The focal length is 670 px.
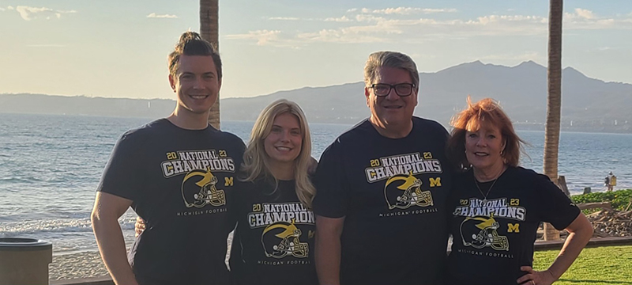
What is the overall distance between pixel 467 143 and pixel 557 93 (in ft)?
24.9

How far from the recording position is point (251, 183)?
4234 millimetres

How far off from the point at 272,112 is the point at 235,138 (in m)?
0.31

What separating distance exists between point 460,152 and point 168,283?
2.02 meters

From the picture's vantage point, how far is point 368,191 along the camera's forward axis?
13.5 feet

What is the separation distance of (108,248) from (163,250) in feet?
1.07

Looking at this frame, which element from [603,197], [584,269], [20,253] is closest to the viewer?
[20,253]

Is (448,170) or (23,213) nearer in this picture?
(448,170)

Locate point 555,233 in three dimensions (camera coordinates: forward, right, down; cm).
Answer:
(1245, 448, 171)

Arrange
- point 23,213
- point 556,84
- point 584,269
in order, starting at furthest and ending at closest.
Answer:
point 23,213
point 556,84
point 584,269

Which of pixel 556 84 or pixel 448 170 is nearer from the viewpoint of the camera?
pixel 448 170

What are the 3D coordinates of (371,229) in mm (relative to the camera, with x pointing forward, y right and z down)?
(4156, 348, 545)

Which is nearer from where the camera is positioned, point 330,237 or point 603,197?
point 330,237

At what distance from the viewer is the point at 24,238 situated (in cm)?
670

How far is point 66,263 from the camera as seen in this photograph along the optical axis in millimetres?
15570

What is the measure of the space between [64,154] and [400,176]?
64.7 m

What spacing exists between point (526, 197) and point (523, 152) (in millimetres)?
466

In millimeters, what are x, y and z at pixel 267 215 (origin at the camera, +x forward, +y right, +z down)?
(4188, -306, 460)

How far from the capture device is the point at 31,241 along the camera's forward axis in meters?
6.59

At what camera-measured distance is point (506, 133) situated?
14.0 ft

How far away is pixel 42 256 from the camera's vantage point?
6250 millimetres

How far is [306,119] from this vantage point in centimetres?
428

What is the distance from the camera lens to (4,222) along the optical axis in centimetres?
2709
